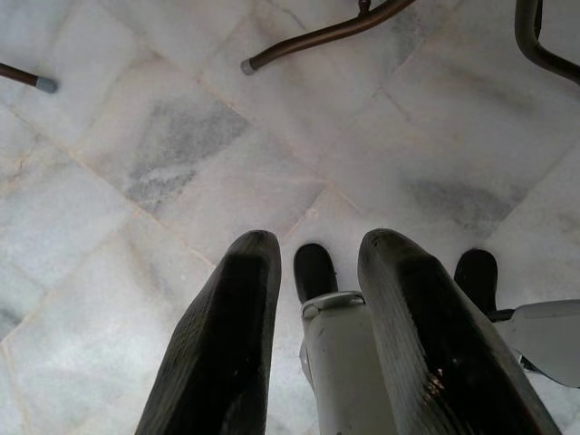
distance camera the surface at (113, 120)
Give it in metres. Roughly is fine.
0.70 metres

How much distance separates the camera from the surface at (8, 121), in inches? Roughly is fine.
28 inches

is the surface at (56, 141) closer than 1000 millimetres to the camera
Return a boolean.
True

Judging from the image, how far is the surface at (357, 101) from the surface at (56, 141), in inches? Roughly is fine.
23 inches

